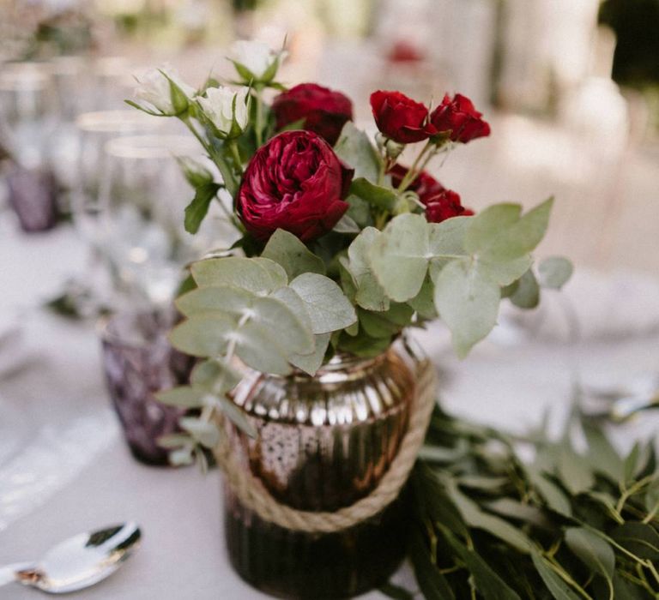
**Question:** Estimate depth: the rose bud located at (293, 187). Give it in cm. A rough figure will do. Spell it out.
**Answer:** Forty-five centimetres

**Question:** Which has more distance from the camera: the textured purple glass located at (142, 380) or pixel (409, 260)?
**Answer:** The textured purple glass located at (142, 380)

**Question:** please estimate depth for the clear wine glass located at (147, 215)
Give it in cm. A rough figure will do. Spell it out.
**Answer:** Eighty centimetres

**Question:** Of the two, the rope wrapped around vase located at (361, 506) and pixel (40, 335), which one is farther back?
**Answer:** Pixel (40, 335)

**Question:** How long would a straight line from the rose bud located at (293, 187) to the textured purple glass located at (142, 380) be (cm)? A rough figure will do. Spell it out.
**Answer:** Twenty-one centimetres

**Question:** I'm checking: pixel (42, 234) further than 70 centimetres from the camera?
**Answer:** Yes

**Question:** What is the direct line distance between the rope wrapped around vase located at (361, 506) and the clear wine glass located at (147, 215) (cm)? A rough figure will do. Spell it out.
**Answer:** Thirty-seven centimetres

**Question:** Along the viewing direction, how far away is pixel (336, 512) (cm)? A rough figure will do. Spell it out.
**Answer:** Fifty-two centimetres

